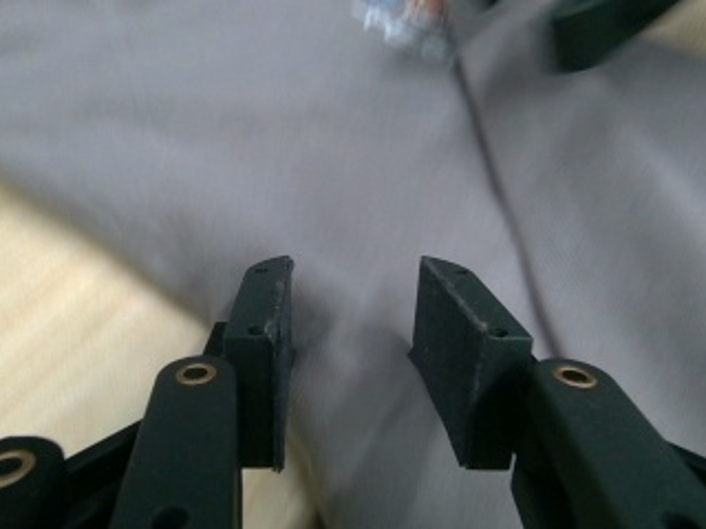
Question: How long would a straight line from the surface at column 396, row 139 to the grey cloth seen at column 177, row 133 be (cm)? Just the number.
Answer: 7.2

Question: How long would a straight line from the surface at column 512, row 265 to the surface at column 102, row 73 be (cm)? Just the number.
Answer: 14.8

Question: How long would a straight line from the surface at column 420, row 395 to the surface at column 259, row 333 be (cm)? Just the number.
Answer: 4.3

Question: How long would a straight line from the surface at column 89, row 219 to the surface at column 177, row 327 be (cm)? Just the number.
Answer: 3.8

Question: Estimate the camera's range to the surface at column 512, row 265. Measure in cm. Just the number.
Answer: 13.5

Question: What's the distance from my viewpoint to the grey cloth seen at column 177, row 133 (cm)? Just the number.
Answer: 14.8

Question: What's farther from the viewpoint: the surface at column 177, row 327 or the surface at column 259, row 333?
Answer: surface at column 177, row 327

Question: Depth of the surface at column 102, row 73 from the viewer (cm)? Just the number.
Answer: 15.9

